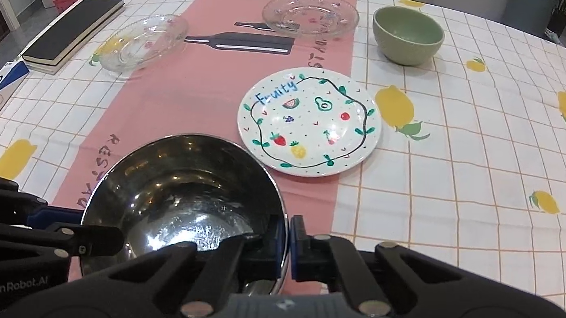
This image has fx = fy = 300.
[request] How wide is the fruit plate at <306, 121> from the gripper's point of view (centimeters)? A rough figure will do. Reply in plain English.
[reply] The estimated width of the fruit plate at <306, 121> is 14 cm.
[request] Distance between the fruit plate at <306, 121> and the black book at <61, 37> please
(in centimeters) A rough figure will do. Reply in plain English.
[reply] The distance separating the fruit plate at <306, 121> and the black book at <61, 37> is roughly 49 cm.
